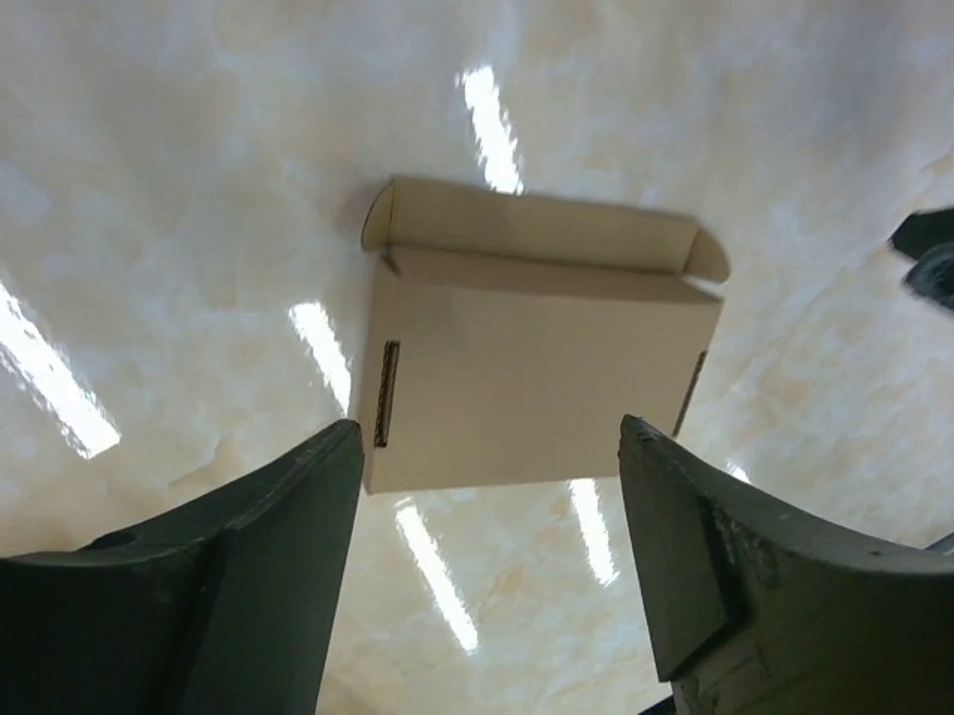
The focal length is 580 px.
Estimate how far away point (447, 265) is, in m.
0.194
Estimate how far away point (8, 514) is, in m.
0.193
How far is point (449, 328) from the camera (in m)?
0.189
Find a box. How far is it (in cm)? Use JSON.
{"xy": [534, 319], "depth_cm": 19.8}
